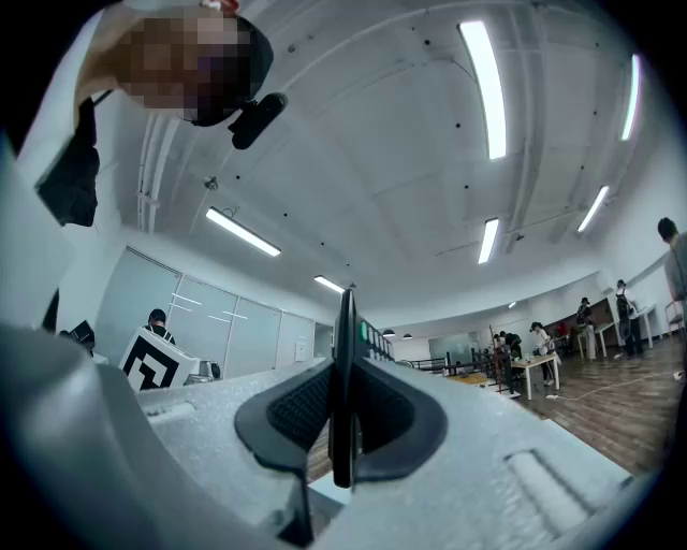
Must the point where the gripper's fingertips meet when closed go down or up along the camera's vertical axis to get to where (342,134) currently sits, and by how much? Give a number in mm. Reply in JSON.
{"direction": "up", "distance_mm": 1819}

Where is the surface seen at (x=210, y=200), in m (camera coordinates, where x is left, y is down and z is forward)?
(2.458, -1.376, 2.278)

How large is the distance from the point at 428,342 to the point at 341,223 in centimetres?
718.0

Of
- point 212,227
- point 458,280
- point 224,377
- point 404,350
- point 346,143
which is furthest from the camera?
point 404,350

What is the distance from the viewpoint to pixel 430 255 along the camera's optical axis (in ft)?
12.446

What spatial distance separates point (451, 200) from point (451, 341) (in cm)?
688.8

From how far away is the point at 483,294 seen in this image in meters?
3.188

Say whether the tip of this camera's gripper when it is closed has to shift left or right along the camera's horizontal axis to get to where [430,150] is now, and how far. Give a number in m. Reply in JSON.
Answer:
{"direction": "right", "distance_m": 1.150}

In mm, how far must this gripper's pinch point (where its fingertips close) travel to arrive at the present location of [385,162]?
2539

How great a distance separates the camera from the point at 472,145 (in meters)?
1.486

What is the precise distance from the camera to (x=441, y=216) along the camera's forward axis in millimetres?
2716

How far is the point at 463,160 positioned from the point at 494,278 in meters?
2.973

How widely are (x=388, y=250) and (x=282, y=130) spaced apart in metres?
3.073

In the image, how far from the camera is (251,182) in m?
2.136

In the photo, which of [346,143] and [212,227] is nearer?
[346,143]

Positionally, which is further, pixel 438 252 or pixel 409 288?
pixel 409 288

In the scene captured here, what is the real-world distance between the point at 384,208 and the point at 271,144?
6.680 ft

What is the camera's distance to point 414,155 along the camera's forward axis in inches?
71.09

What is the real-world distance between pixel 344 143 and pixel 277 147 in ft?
2.931

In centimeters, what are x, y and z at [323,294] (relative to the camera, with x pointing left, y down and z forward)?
(69.8, 59.1, 497.4)

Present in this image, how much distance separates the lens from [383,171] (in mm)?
2081

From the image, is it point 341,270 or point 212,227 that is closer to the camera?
point 212,227

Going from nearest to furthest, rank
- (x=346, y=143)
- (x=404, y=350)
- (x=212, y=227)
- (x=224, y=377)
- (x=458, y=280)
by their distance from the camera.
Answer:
(x=346, y=143) < (x=224, y=377) < (x=212, y=227) < (x=458, y=280) < (x=404, y=350)

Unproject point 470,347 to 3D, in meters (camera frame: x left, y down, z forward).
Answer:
(-5.720, 3.289, 5.991)

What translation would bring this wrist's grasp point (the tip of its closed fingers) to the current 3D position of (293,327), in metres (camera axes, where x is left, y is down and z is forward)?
(1.249, 1.173, 3.567)

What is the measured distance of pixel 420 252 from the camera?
12.294ft

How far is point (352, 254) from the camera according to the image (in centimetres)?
383.5
